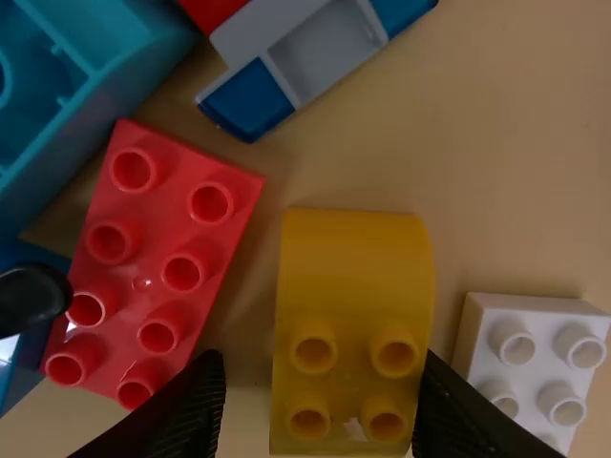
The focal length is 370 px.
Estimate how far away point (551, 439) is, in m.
0.095
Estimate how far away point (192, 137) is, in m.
0.086
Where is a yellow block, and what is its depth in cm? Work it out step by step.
Pixel: (357, 288)
Edge pixels: (276, 330), (427, 337)
Span in the image = sqrt((427 - 276)^2 + (337 - 330)^2) = 151 px
Physical span ≈ 3.1 cm
Depth = focal length * physical span / span in the image = 370 * 3.1 / 151 = 7.6 cm
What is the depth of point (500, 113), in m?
0.086
